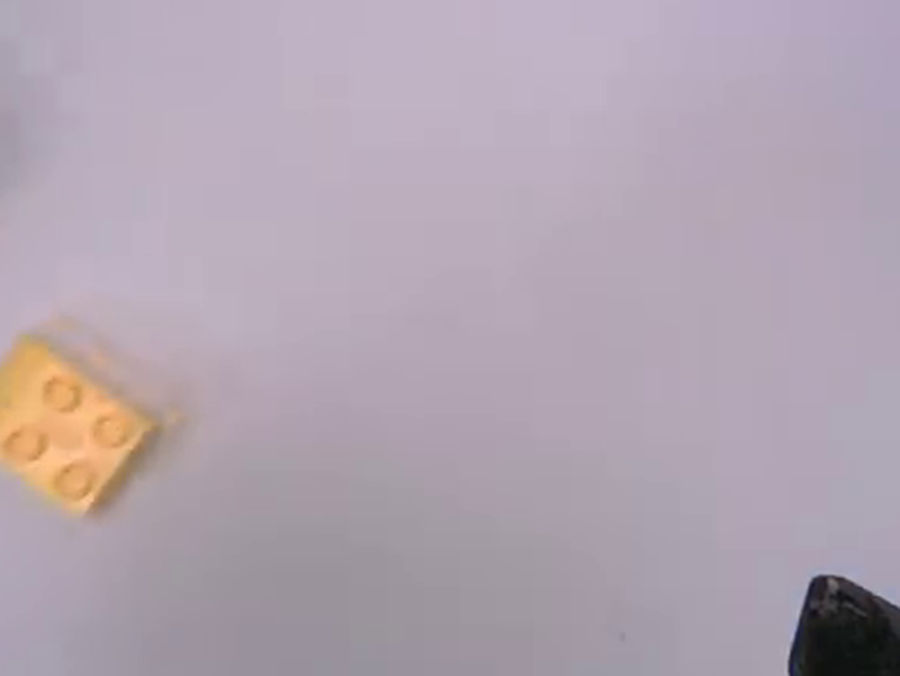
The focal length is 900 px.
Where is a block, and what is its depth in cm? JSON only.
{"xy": [42, 418], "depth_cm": 23.1}
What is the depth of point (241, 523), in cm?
25.5
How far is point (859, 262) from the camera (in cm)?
29.0
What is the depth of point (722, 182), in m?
0.289
